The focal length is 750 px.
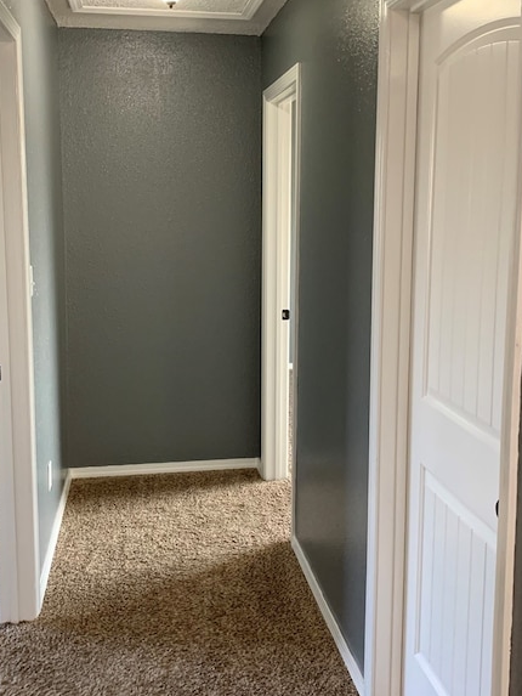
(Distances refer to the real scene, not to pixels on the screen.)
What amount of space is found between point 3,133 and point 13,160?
10cm

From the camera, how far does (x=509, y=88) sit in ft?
4.86

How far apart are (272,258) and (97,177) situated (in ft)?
3.31

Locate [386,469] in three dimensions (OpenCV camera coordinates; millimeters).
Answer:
(361, 346, 2153)

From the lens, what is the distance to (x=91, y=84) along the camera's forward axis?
12.4 ft

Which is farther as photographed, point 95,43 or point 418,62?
point 95,43

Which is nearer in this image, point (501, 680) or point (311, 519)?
point (501, 680)

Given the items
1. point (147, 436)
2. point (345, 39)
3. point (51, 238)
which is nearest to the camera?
point (345, 39)

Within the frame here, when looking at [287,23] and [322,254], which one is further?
[287,23]

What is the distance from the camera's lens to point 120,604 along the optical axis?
2.89 meters

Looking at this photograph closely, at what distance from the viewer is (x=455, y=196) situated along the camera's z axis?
5.82 feet

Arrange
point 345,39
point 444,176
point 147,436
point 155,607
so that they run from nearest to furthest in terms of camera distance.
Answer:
point 444,176 < point 345,39 < point 155,607 < point 147,436

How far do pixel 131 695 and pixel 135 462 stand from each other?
191cm

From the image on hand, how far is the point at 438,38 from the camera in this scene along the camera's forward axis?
1.82 m

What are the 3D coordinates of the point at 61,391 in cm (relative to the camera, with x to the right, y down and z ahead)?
(-101, 22, 384)

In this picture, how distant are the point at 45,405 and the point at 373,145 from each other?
1.82 meters

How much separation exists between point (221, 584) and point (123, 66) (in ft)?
8.44

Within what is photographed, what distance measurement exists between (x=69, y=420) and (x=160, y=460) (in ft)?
1.81

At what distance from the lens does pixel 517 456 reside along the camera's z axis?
1327 millimetres

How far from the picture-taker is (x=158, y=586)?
3021 millimetres

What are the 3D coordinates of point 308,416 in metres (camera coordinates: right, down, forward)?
(0.19, 0.27, 2.97)

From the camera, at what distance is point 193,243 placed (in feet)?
13.3

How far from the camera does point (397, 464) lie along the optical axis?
7.05 feet
